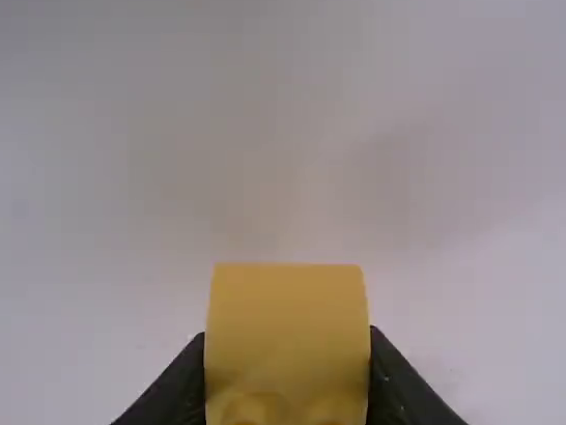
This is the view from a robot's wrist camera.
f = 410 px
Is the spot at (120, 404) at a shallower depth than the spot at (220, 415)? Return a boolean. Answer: false
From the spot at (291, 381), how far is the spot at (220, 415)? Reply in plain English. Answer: Going straight from the spot at (291, 381) to the spot at (220, 415) covers 0.015 m.
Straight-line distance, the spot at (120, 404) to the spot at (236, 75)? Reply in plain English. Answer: In the real scene, the spot at (120, 404) and the spot at (236, 75) are separated by 0.136 m, point to point.
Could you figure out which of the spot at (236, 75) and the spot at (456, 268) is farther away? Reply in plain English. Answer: Of the spot at (236, 75) and the spot at (456, 268), the more distant from the viewpoint is the spot at (456, 268).
